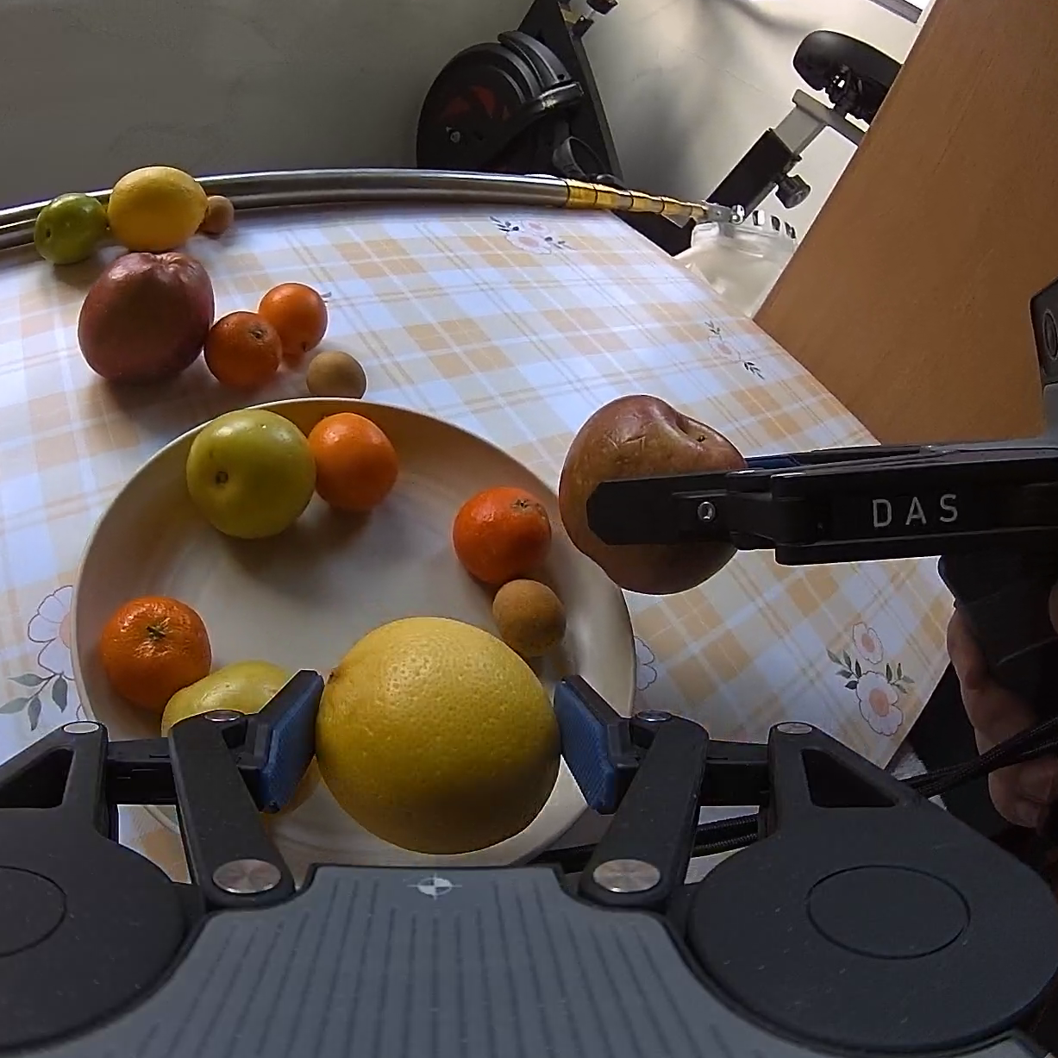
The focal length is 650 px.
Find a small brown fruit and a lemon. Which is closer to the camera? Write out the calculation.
Small brown fruit: pixel (527, 610), depth ≈ 23.3 cm
Lemon: pixel (436, 735), depth ≈ 11.4 cm
Comparison: 11.4 < 23.3
Closer to the camera: lemon
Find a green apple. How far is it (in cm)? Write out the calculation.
Pixel: (249, 470)
Endpoints: (186, 473), (315, 473)
Size in pixels = 315 - 186 = 129 px
Physical size ≈ 4.7 cm
Distance = focal length * physical size / size in pixels = 650 * 4.7 / 129 = 23.7 cm
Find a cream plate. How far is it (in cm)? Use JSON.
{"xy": [292, 598], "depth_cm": 23.5}
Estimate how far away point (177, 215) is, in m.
0.34
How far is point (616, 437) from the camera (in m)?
0.19
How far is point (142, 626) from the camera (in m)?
0.18
